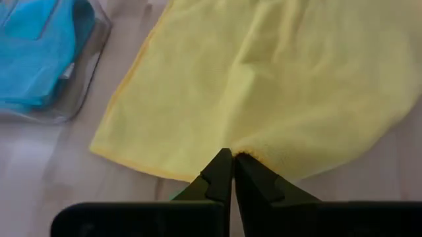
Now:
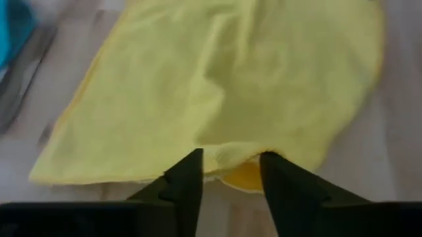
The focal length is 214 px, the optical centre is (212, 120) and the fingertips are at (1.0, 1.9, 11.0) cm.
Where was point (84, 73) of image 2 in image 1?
[134, 58]
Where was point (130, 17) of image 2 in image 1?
[176, 5]
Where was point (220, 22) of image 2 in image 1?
[263, 8]
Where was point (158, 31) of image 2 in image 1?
[201, 19]
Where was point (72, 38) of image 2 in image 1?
[125, 32]
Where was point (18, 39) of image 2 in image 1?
[81, 36]
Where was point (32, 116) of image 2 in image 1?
[96, 104]
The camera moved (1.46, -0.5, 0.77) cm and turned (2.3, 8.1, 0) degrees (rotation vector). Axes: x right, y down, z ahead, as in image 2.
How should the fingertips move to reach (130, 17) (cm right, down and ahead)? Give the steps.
In image 1: (176, 5)
Lens distortion: small
Without the rotation = (176, 5) rotated by (-2.3, -8.1, 0) degrees = (145, 12)
Parallax in x = 145 − 130 = 15 px
Pixels from centre = 145 − 212 = -67 px
Depth = (focal length × move right − pixels from centre × move ahead) ÷ parallax = (214 × 1.46 − (-67) × 0.77) ÷ 15 = (312.44 − (-51.59)) ÷ 15 = 364.03 ÷ 15 = 24.3 cm
Right of the camera = (x − centre x) × depth ÷ focal length = (130 − 212) × 24.3 ÷ 214 = -9.3 cm
Down from the camera = (y − centre y) × depth ÷ focal length = (17 − 120) × 24.3 ÷ 214 = -11.7 cm
Offset = (right, down, depth) − fingertips = (-9.3, -11.7, 24.3) − (1.0, 1.9, 11.0) = (-10.3, -13.6, 13.3) cm
Between the fingers? no
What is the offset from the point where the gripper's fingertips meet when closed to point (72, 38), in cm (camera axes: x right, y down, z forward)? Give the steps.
In image 1: (125, 32)
Lens distortion: small
Without the rotation = (125, 32) rotated by (-2.3, -8.1, 0) degrees = (89, 36)
Parallax in x = 89 − 72 = 17 px
Pixels from centre = 89 − 212 = -123 px
Depth = (focal length × move right − pixels from centre × move ahead) ÷ parallax = (214 × 1.46 − (-123) × 0.77) ÷ 17 = (312.44 − (-94.71)) ÷ 17 = 407.15 ÷ 17 = 23.9 cm
Right of the camera ≈ -15.8 cm
Down from the camera ≈ -9.3 cm
Offset = (right, down, depth) − fingertips = (-15.8, -9.3, 23.9) − (1.0, 1.9, 11.0) = (-16.8, -11.2, 12.9) cm
Between the fingers? no
